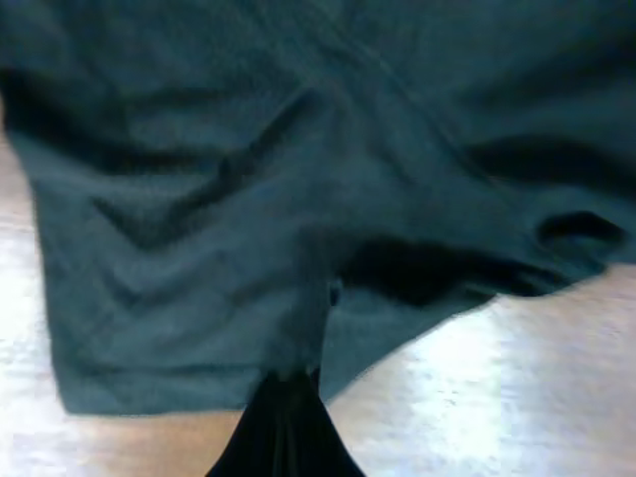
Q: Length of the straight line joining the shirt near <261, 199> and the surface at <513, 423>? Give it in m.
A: 0.178 metres
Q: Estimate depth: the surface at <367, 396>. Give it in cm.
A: 21.2 centimetres
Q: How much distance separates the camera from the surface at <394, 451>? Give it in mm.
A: 230 millimetres
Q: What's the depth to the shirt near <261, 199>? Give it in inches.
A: 6.4 inches
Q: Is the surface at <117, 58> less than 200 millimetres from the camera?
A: yes
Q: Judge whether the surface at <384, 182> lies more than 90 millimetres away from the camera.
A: yes
